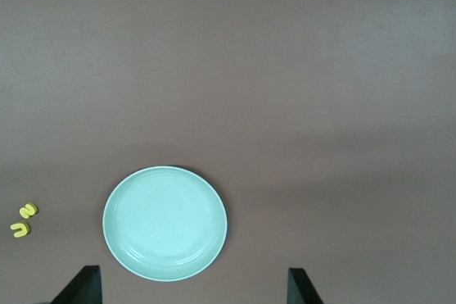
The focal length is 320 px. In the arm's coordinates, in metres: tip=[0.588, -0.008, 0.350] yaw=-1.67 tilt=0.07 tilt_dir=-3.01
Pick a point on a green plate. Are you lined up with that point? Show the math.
Green plate: at (164, 222)
Going straight down, the gripper lands at: (205, 155)
Error right in the image ~ -0.070 m
Error up in the image ~ -0.113 m
Image right, in the arm's axes = (cos(yaw), sin(yaw)) = (cos(-1.67), sin(-1.67)) = (-0.099, -0.995)
Image up, in the arm's axes = (-sin(yaw), cos(yaw)) = (0.995, -0.099)
Move = error right * image right + error up * image up = -0.070 * (-0.099, -0.995) + (-0.113) * (0.995, -0.099) = (-0.106, 0.081) m
New position = tip + move = (0.588, -0.008) + (-0.106, 0.081) = (0.482, 0.073) m
Distance to move = sqrt((-0.106)**2 + 0.081**2) = 0.133 m
Lined up (within 0.02 m)? 0.133 >= 0.02, so no
